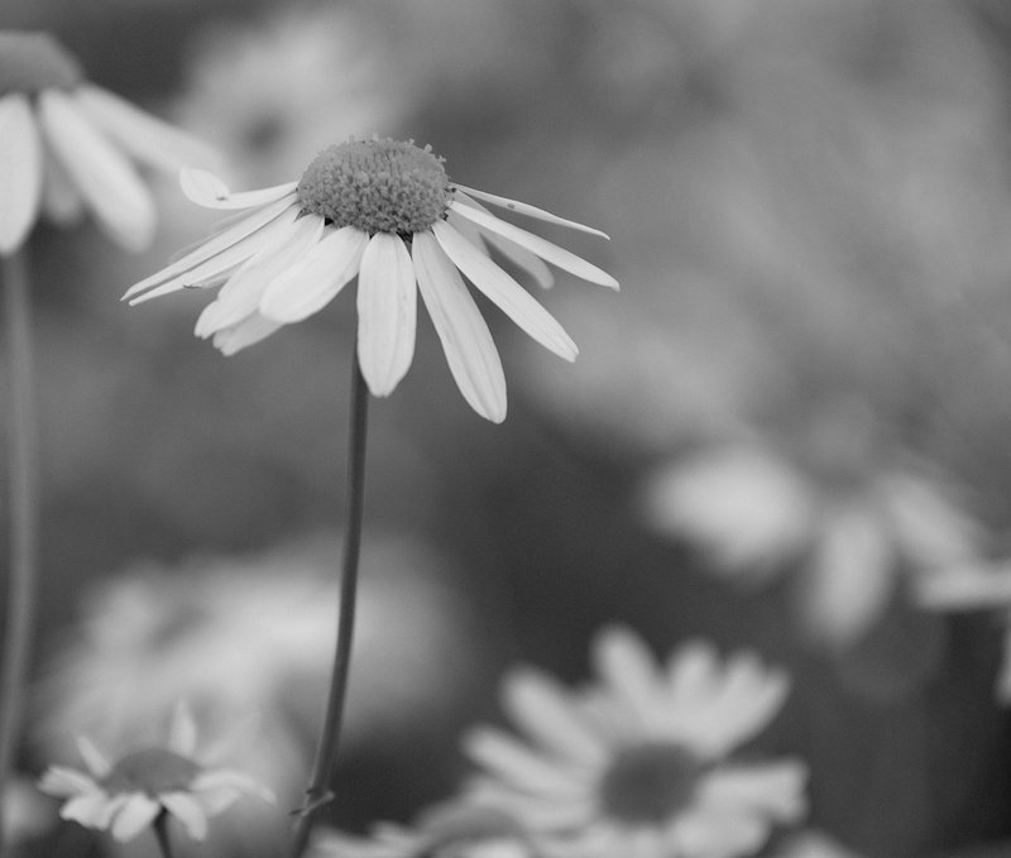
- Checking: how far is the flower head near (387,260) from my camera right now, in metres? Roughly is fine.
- About 0.19 m.
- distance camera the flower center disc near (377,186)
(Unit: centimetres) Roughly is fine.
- About 19 cm.
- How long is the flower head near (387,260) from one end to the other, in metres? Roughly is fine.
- About 0.04 m.
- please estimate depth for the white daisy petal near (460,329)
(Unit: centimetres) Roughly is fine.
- About 19 cm.
